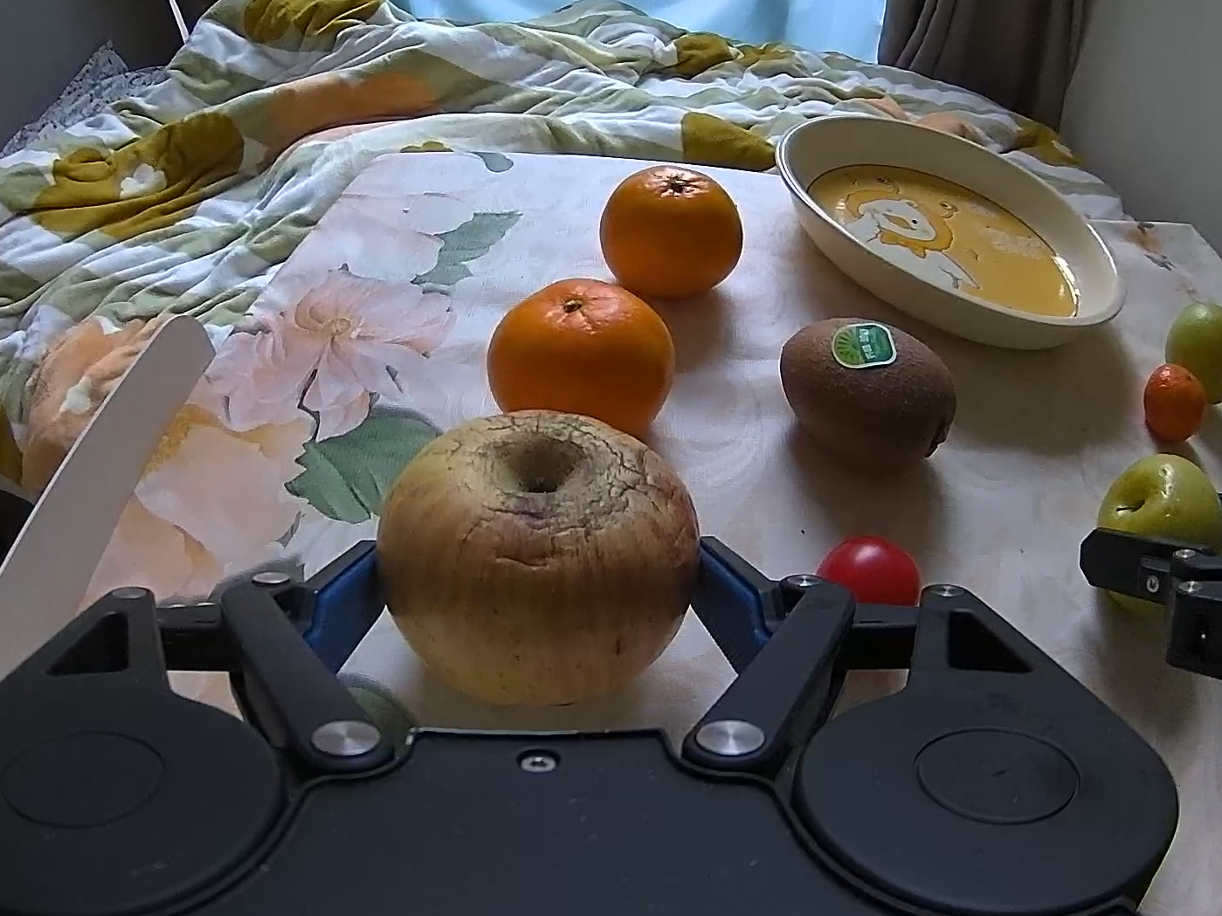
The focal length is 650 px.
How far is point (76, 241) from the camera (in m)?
0.657
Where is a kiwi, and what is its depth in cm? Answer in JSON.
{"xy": [870, 392], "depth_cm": 17.7}
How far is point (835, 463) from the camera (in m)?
0.202
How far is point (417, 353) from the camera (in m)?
0.247
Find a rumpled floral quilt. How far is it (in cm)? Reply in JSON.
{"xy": [231, 141], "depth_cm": 78.9}
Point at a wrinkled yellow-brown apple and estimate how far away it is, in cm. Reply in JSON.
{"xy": [537, 553], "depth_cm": 11.2}
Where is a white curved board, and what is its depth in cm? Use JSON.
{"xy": [100, 456], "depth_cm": 17.8}
